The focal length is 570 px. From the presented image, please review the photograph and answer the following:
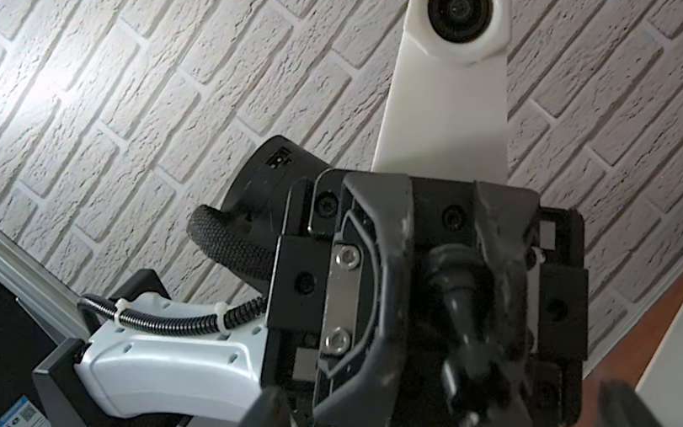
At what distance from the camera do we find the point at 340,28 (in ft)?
2.268

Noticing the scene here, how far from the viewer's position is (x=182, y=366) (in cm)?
39.2

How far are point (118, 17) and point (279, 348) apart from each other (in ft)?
2.197

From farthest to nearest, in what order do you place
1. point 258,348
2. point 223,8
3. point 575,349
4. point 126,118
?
point 126,118 > point 223,8 > point 258,348 > point 575,349

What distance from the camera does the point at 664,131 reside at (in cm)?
64.8

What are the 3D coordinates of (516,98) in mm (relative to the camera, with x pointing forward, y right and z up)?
(674, 217, 133)

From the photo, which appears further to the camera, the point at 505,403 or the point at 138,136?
the point at 138,136

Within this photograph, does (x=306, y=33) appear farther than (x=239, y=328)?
Yes

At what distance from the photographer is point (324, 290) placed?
0.190 metres

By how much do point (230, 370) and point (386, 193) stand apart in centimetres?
24.4

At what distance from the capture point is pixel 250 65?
733 mm

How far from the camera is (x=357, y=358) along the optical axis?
148 millimetres

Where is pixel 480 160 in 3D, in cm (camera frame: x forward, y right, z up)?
(19.1, 4.8, 1.7)

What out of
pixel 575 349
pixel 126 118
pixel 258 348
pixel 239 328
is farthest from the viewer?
pixel 126 118

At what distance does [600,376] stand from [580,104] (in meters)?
0.298

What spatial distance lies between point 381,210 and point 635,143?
634mm

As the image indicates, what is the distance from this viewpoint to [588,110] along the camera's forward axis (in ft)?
2.165

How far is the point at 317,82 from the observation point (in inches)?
28.39

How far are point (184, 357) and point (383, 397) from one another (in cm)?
27.4

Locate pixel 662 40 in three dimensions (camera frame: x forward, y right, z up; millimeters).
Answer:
(613, 388, 192)

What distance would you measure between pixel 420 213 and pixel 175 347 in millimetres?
270

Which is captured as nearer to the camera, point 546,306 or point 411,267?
point 411,267

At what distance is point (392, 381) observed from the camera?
0.433 ft
